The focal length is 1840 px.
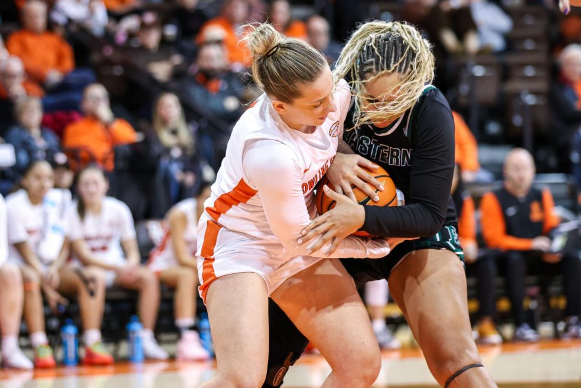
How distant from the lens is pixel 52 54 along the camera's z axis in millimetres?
18530

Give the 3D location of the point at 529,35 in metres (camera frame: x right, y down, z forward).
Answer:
(2.87, -1.90, 22.10)

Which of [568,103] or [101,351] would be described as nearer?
[101,351]

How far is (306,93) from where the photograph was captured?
5577 millimetres

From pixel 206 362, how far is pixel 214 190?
300 inches

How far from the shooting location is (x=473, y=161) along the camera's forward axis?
17668mm

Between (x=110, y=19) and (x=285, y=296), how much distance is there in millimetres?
14708

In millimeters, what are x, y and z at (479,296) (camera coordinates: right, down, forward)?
(1556, 840, 15170)

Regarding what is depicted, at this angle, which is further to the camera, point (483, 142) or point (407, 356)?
point (483, 142)

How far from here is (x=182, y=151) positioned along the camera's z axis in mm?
16346

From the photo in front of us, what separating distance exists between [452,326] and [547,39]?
54.7ft

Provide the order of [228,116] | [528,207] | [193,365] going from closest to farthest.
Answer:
[193,365] < [528,207] < [228,116]

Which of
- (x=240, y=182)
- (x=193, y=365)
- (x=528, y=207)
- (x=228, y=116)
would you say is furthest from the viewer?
(x=228, y=116)

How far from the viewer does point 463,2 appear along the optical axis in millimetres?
22727

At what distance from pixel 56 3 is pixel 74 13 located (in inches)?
9.2

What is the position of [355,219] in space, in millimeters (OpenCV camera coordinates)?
(201, 78, 5736)

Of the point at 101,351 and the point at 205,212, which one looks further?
the point at 101,351

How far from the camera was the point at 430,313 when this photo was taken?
233 inches

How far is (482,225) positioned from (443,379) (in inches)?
400

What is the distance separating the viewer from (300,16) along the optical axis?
2303cm

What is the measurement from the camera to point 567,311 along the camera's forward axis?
1542 centimetres

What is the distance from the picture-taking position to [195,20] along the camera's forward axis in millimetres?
20892

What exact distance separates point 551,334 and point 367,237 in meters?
10.6
